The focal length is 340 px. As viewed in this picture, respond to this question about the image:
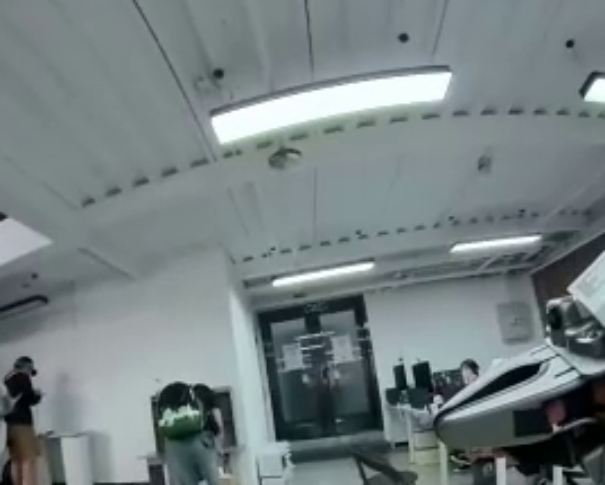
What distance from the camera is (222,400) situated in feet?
9.72

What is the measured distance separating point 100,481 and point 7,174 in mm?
3193

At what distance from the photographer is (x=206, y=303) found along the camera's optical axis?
3.38m

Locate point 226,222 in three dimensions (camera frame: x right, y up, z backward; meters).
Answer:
(-0.720, 0.216, -3.398)

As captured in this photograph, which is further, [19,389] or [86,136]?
[19,389]

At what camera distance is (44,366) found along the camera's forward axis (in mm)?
3025

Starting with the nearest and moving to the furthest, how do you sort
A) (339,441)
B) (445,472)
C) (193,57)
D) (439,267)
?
(193,57) → (445,472) → (339,441) → (439,267)

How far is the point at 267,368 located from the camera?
5035 millimetres

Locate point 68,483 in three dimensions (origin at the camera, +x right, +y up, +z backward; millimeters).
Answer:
(-2215, -2251, -2177)

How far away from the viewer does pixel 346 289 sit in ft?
17.50

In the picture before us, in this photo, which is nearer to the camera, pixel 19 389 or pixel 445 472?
pixel 19 389

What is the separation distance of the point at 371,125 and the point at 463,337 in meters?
4.05

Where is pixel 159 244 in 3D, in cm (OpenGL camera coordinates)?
(-145.2, 3.7, -340.4)

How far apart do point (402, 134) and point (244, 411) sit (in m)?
2.69

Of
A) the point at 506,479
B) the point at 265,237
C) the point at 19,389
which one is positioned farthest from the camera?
the point at 265,237

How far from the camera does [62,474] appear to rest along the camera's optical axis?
8.132 feet

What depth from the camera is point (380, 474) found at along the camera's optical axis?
2.30 metres

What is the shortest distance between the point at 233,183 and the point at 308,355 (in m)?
3.39

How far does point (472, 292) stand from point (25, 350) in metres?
6.62

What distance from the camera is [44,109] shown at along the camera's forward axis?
64.48 inches

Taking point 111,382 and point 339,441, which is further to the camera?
point 339,441

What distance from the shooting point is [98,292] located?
340.7cm

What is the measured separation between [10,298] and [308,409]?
4.53 metres
